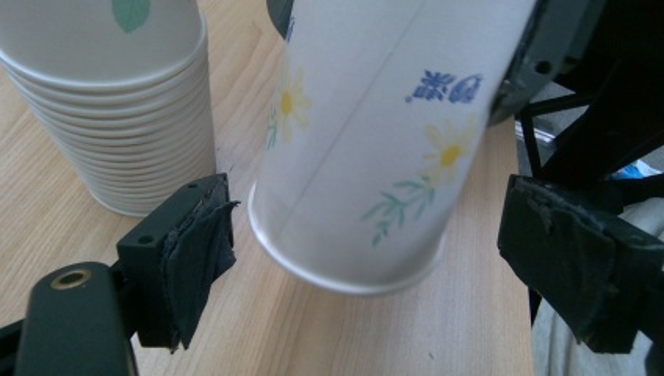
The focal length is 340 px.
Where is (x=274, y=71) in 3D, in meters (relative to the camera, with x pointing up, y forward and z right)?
(0.095, 0.275, -0.046)

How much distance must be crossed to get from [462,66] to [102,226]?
192 millimetres

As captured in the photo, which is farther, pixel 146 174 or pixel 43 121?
pixel 146 174

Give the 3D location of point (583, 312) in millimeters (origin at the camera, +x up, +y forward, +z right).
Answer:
(-27, 73, 54)

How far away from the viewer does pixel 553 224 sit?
82 millimetres

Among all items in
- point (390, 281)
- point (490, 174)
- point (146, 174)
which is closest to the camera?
point (390, 281)

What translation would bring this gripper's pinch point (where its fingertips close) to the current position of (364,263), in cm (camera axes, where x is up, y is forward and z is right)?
(-1.5, -1.3, 0.0)

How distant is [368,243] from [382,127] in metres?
0.03

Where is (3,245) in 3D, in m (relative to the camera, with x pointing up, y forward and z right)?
(-0.028, 0.166, -0.161)

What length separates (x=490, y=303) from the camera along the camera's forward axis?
0.21 m

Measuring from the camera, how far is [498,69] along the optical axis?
0.256 feet

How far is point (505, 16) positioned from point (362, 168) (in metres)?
0.04

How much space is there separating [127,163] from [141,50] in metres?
0.06

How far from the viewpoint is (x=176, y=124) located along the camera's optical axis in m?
0.15

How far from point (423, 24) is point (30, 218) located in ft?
0.69

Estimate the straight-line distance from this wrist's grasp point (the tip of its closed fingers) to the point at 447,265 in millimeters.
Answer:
129

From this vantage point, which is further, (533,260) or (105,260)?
(105,260)

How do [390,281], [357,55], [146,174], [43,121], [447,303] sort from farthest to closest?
[447,303] → [146,174] → [43,121] → [390,281] → [357,55]

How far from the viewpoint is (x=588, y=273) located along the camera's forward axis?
72mm

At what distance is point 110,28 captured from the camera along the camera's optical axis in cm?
10.3

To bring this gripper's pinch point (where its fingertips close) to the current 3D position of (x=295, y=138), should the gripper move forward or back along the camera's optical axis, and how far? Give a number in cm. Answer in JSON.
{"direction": "back", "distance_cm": 2.4}

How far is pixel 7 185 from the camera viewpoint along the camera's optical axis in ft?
0.59

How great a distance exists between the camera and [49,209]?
0.589ft

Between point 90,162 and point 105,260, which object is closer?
point 90,162

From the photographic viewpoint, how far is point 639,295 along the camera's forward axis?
6.6 cm

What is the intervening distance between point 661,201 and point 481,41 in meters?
0.27

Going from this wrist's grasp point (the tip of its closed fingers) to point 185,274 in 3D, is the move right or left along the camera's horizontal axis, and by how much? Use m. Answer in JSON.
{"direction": "left", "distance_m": 0.041}
